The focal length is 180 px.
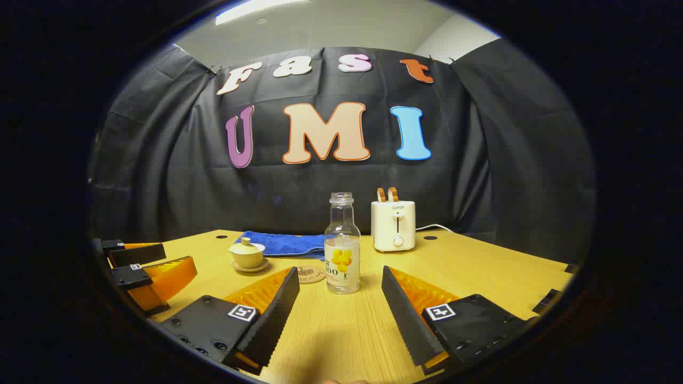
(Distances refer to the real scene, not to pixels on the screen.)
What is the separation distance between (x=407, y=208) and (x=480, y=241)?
34.1 centimetres

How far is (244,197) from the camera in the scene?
70.7 cm

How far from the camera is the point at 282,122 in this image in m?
0.673

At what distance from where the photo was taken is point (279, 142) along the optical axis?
2.230 feet

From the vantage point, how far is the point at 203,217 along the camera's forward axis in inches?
24.91

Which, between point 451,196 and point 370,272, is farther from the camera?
point 451,196

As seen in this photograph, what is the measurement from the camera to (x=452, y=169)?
655mm

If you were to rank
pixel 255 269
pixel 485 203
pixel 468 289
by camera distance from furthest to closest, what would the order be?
pixel 485 203 → pixel 255 269 → pixel 468 289

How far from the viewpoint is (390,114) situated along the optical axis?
2.205ft

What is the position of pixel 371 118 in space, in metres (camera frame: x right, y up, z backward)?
(0.126, 0.388, -0.674)

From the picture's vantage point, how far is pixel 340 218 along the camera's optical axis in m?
0.273

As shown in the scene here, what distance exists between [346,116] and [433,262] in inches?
27.57

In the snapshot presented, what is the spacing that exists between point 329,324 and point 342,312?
0.120 ft

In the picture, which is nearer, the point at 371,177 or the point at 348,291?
the point at 348,291

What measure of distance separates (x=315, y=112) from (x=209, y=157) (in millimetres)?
614

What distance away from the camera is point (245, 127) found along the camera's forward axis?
61.4 centimetres

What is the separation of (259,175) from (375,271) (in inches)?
25.32

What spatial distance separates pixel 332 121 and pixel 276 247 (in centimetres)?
60.0

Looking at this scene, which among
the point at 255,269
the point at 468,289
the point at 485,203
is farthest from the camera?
the point at 485,203

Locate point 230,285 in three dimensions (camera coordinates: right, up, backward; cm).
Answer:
(-22.8, -20.5, -24.5)

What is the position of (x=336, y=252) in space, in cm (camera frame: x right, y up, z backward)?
(-1.0, -10.0, -25.1)

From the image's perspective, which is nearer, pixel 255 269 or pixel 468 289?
pixel 468 289

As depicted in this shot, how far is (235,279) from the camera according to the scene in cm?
27.1
